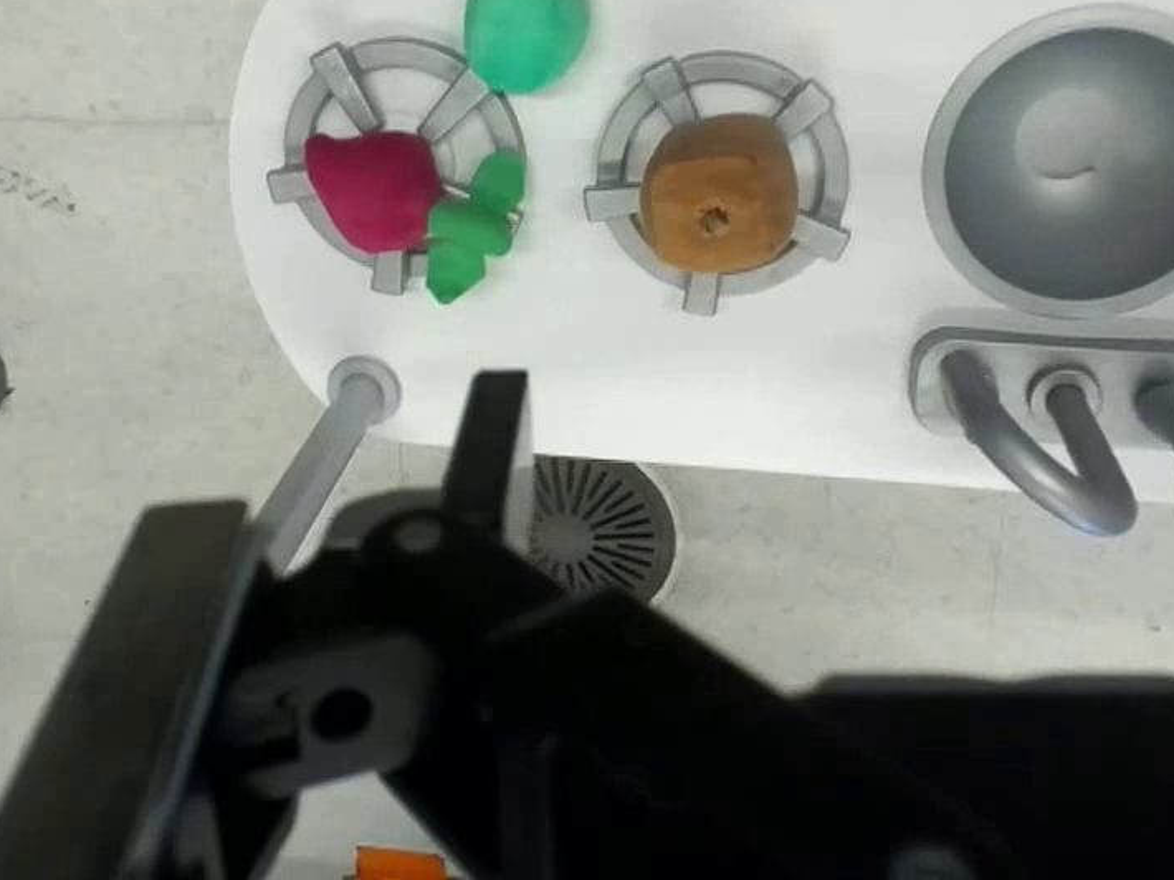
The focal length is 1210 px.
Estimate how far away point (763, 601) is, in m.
1.311
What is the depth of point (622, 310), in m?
0.674
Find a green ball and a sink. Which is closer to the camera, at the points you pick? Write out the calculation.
Green ball: at (524, 20), depth ≈ 56.7 cm
Sink: at (1088, 161), depth ≈ 62.7 cm
Depths: 56.7 < 62.7
Closer to the camera: green ball
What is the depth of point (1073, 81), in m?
0.612
